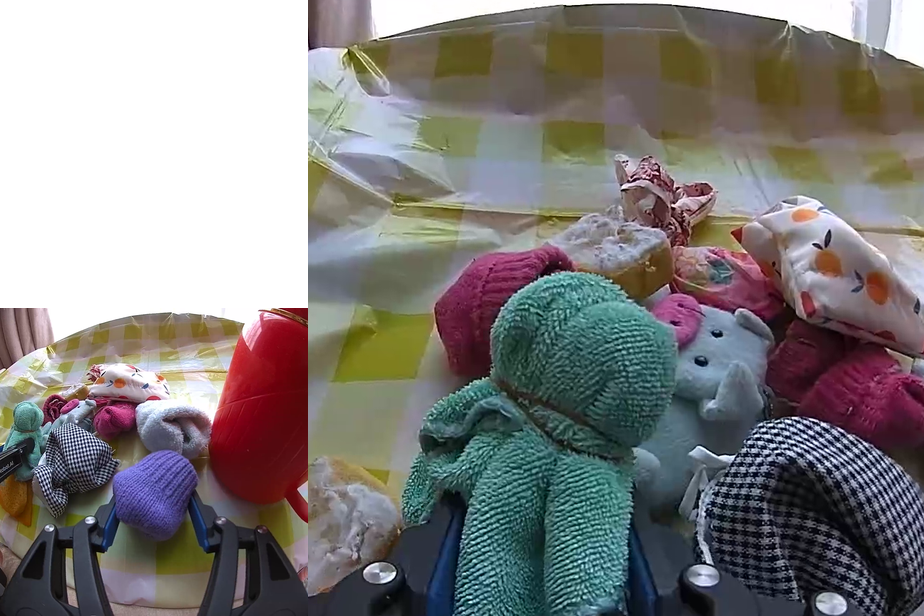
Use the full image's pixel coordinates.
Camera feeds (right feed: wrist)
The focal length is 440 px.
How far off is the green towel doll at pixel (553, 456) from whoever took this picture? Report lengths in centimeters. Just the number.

9

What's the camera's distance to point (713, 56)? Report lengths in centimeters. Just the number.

41

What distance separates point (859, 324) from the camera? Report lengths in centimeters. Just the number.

18

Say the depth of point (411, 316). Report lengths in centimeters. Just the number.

25

